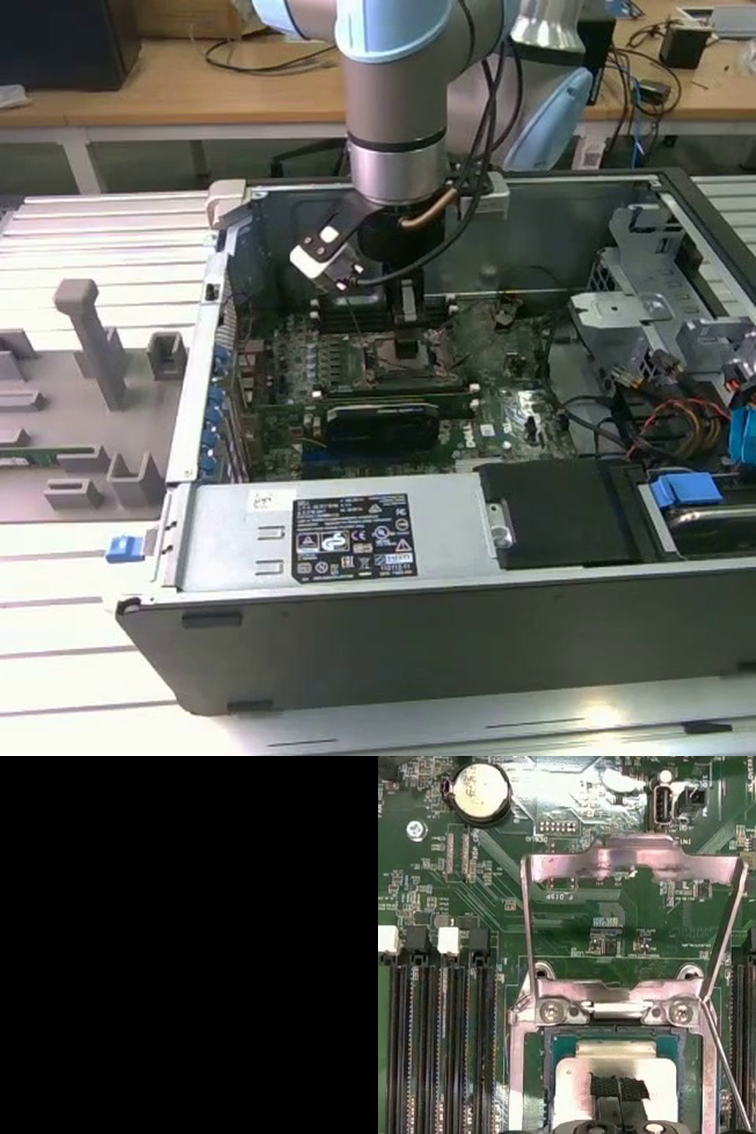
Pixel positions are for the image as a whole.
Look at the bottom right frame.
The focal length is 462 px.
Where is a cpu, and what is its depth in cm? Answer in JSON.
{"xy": [575, 1091], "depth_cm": 16.1}
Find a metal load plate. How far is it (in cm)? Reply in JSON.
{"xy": [633, 862], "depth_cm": 12.0}
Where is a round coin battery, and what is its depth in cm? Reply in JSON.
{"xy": [483, 792], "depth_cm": 16.7}
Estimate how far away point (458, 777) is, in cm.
16.7
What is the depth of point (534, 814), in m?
0.174
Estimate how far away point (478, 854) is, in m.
0.172
